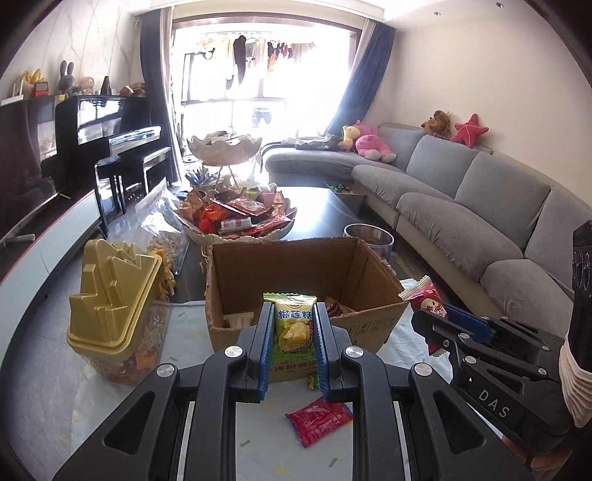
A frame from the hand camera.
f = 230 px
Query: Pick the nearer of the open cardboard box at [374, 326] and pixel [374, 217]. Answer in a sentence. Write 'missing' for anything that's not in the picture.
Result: The nearer one is the open cardboard box at [374, 326].
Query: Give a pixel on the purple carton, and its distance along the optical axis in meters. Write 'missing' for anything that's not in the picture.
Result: missing
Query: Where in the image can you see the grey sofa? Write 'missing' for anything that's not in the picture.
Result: [481, 207]
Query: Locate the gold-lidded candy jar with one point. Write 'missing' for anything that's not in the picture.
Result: [111, 307]
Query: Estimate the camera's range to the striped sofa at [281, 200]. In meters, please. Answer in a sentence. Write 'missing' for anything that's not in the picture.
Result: missing
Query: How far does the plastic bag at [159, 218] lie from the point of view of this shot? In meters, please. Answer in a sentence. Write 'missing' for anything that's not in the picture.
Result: The depth is 0.459 meters.
